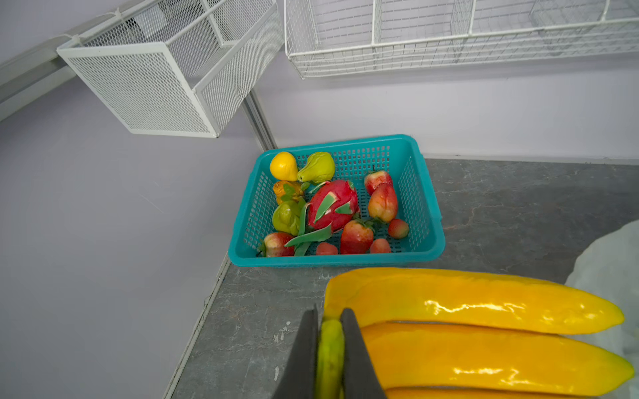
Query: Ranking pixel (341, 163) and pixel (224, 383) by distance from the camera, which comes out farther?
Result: Pixel (341, 163).
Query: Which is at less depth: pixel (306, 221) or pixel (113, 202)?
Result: Pixel (113, 202).
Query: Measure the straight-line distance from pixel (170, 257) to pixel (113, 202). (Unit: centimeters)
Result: 12.9 cm.
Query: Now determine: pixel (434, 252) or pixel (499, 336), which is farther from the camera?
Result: Pixel (434, 252).
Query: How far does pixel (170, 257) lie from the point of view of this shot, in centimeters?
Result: 40.2 cm.
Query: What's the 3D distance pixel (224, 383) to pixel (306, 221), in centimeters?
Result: 28.4 cm.
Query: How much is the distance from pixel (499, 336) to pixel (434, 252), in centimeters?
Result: 20.8 cm.
